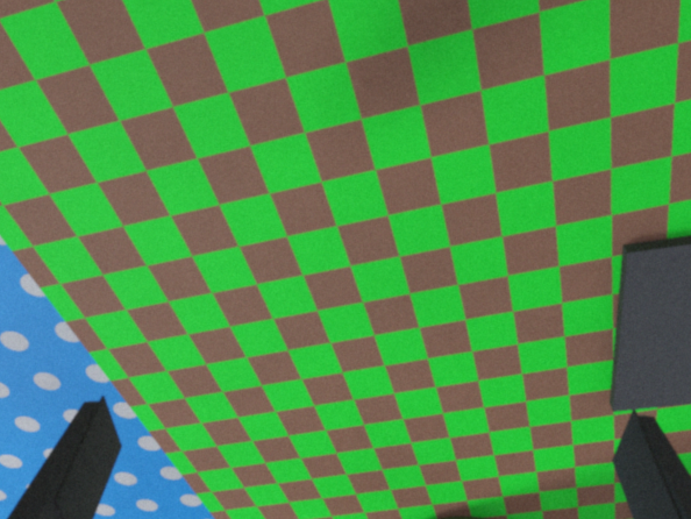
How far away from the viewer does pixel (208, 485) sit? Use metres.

0.248 m.

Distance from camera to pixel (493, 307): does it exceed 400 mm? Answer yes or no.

No.

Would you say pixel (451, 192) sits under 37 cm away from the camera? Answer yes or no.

Yes.

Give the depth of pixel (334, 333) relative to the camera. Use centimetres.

19.3 cm.

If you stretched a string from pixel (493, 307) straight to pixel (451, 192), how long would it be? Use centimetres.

4.3 cm.

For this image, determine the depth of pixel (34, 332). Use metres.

0.199 m.

